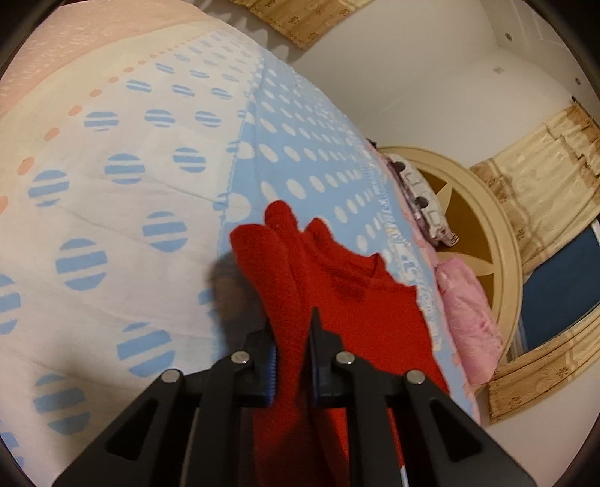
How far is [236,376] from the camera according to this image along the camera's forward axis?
0.227 ft

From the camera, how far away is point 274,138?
283mm

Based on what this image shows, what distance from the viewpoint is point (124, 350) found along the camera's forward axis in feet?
0.263

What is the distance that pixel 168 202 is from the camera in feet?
0.438

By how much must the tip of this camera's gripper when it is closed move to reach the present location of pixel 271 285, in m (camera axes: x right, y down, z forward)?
(-0.010, -0.021, -0.021)

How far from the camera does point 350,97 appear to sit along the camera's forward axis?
5.491ft

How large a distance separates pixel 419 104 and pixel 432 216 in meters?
1.334

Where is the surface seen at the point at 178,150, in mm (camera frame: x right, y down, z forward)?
(-93, -86, 155)

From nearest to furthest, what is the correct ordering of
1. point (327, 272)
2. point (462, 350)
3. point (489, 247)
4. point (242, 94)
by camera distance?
point (327, 272) → point (242, 94) → point (462, 350) → point (489, 247)

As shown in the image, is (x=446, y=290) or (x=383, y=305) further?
(x=446, y=290)

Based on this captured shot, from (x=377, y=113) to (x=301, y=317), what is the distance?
2.381 m

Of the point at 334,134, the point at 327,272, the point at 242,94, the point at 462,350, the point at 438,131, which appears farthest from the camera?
the point at 438,131

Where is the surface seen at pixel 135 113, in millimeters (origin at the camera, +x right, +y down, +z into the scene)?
(-133, -121, 131)

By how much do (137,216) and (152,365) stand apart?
8.5cm

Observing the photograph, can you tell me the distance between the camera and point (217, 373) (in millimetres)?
67

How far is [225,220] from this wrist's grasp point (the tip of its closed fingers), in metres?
0.086

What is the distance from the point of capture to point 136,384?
0.251 feet

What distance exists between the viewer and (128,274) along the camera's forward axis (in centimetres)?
9.8

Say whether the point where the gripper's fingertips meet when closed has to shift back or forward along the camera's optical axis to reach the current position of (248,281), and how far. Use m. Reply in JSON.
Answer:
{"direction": "forward", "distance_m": 0.025}

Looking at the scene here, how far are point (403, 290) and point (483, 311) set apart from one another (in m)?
0.724

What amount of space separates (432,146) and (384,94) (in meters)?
0.750

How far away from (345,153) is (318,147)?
17.1cm

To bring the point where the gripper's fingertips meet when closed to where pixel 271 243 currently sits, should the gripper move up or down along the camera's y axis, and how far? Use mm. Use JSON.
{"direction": "up", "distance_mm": 41}

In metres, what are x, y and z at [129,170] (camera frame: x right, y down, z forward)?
(-0.109, -0.057, 0.117)

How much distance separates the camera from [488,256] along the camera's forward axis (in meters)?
0.955

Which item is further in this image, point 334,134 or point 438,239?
point 438,239

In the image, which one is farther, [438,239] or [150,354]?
[438,239]
